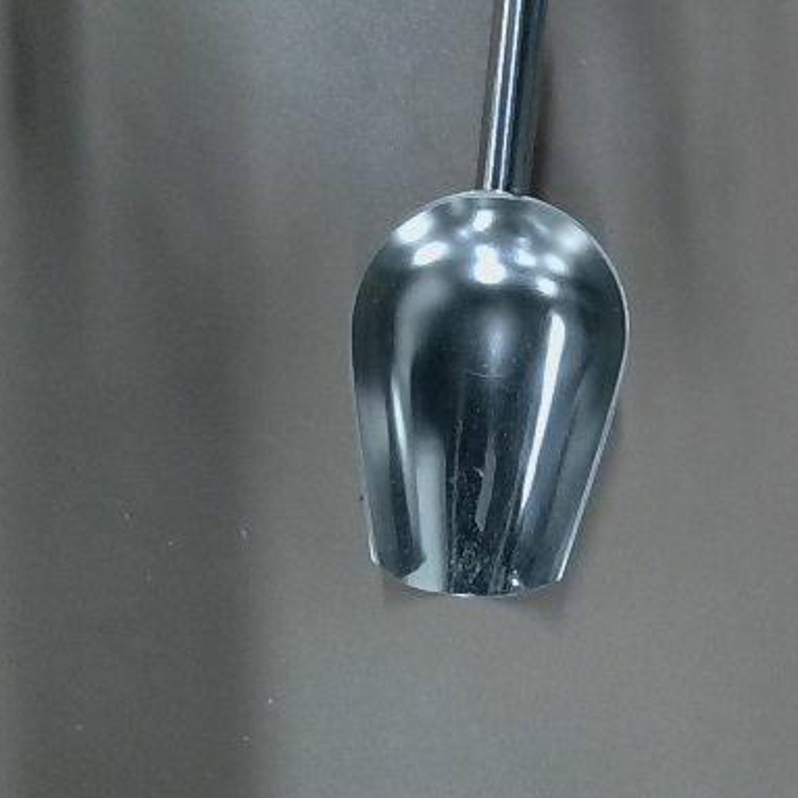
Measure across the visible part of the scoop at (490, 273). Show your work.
Real size ≈ 8.6 cm
Endpoints: (365, 273), (615, 273)
Size in pixels = 615 - 365 = 250 px
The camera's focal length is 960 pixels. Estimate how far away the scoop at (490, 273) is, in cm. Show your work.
Distance from the camera = focal length · real size / size in pixels = 960 · 8.6 / 250 = 33.0 cm
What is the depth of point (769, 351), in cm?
38.1
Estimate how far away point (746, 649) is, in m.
0.38
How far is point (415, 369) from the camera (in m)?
0.34
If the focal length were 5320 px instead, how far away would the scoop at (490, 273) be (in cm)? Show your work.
Distance from the camera = focal length · real size / size in pixels = 5320 · 8.6 / 250 = 183.0 cm
